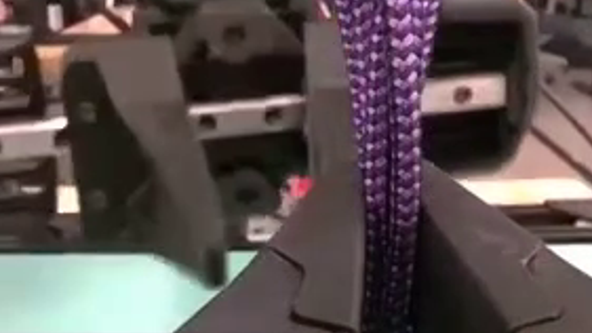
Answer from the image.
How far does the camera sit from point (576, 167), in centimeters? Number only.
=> 293.5
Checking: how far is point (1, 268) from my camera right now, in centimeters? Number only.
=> 56.4
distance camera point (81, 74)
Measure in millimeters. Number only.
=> 187
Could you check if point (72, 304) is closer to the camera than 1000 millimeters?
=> yes
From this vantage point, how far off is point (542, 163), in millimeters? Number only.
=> 3047
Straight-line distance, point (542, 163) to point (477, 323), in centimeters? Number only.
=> 317.3
